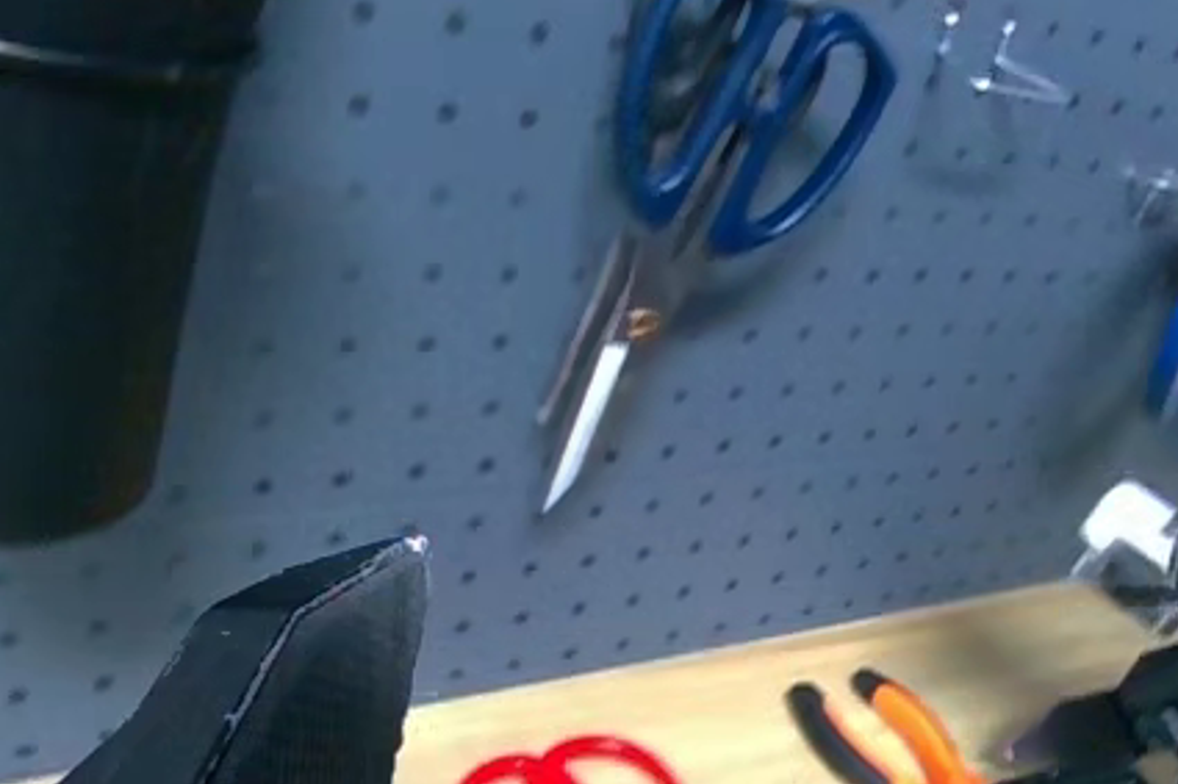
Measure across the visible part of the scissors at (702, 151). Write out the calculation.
Actual span: about 15.2 cm
Edges: (538, 420), (791, 6)
Span in pixels = sqrt((791 - 538)^2 + (420 - 6)^2) = 485 px
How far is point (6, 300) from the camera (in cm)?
19.5
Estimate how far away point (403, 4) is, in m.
0.279
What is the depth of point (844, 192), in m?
0.378
